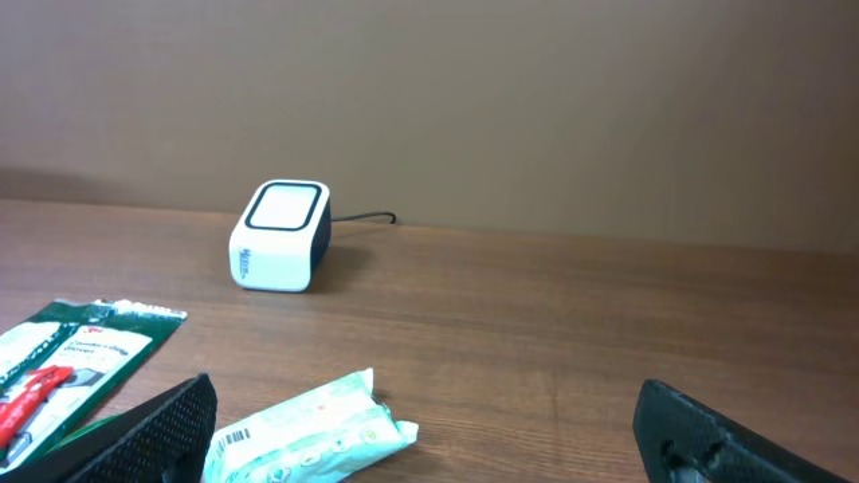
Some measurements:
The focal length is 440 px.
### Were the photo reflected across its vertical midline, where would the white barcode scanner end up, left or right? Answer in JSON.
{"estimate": "right"}

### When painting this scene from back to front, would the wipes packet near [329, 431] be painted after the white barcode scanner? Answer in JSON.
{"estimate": "yes"}

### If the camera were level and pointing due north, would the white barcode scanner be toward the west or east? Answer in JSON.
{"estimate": "west"}

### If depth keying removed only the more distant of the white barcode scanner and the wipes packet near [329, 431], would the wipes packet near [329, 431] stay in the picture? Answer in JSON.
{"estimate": "yes"}

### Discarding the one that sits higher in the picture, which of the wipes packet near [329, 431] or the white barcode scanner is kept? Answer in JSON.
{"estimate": "the wipes packet"}

